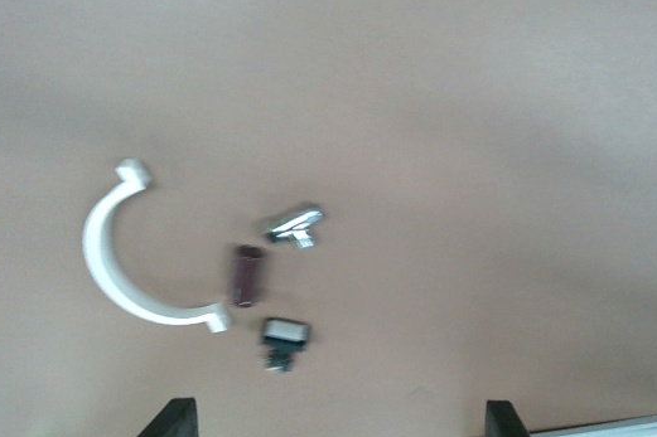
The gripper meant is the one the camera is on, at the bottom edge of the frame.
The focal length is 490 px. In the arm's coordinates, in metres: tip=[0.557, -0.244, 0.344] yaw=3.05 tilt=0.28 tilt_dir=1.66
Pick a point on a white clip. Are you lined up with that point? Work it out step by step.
White clip: at (100, 257)
Spot straight below the gripper: (342, 180)
Error right in the image ≈ -0.252 m
Error up in the image ≈ -0.069 m
Image right, in the arm's axes = (cos(yaw), sin(yaw)) = (cos(3.05), sin(3.05)) = (-0.996, 0.091)
Image up, in the arm's axes = (-sin(yaw), cos(yaw)) = (-0.091, -0.996)
Move = error right × image right + error up × image up = -0.252 × (-0.996, 0.091) + (-0.069) × (-0.091, -0.996) = (0.257, 0.046) m
Target = tip + move = (0.557, -0.244) + (0.257, 0.046) = (0.814, -0.198) m
Length of the move = √(0.257² + 0.046²) = 0.261 m
Lined up (within 0.02 m)? 0.261 ≥ 0.02, so no
